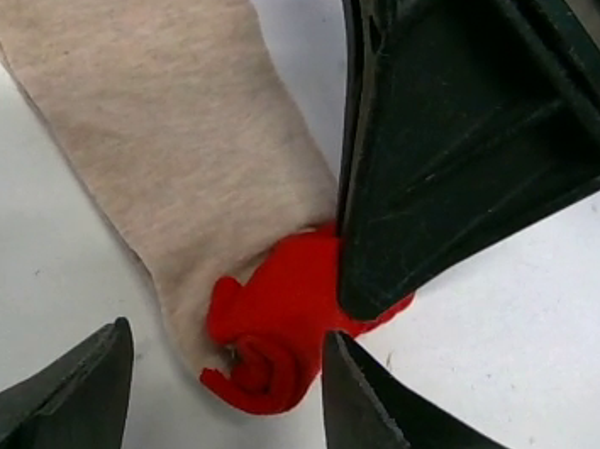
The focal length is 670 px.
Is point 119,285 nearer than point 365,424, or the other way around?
point 365,424

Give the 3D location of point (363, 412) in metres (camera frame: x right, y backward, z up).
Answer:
(0.009, -0.098, -0.028)

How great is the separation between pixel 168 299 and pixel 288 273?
0.114 ft

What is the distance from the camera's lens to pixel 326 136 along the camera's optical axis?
23.6 cm

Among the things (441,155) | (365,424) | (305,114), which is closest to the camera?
(365,424)

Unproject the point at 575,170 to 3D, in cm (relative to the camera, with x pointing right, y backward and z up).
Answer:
(6.6, -16.6, 1.3)

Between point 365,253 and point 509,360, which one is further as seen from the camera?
point 509,360

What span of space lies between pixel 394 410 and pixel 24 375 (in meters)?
0.105

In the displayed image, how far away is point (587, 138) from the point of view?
159 millimetres

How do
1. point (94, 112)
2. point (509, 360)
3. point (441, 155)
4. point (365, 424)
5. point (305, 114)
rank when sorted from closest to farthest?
point (365, 424)
point (441, 155)
point (94, 112)
point (305, 114)
point (509, 360)

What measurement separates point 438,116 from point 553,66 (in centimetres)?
2.7

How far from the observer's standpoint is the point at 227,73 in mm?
218

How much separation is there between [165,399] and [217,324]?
0.083 feet

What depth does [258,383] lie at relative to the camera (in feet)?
0.585

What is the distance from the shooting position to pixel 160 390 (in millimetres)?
178

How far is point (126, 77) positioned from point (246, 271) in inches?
2.69

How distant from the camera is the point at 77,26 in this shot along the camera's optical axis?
0.633ft

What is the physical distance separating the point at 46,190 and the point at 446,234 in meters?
0.107

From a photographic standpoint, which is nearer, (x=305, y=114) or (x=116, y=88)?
(x=116, y=88)

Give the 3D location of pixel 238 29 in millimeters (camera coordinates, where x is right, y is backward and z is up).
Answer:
(-21, -224, 65)

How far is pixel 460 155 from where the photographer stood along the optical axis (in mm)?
167

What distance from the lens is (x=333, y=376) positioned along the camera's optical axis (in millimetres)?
133

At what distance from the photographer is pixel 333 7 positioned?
0.254 meters
